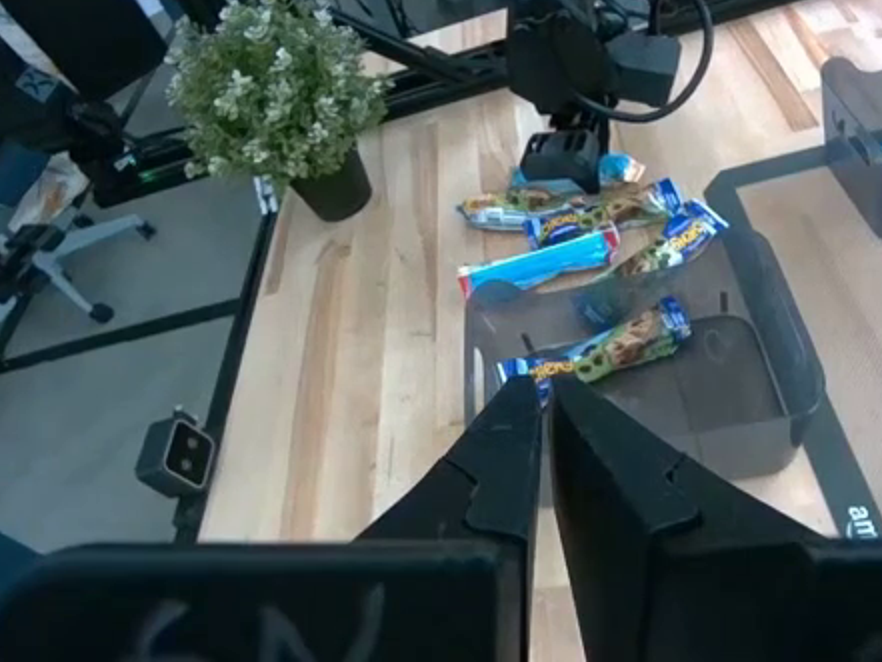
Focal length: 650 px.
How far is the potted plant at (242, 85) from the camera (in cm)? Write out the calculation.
Actual span: about 18.1 cm
Endpoints: (169, 61), (368, 127)
Apparent span = sqrt((368 - 169)^2 + (127 - 61)^2) = 210 px
Distance = focal length * actual span / apparent span = 650 * 18.1 / 210 = 56.0 cm
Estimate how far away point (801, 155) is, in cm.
54.3
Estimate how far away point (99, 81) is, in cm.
305.5
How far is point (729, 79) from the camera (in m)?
0.632
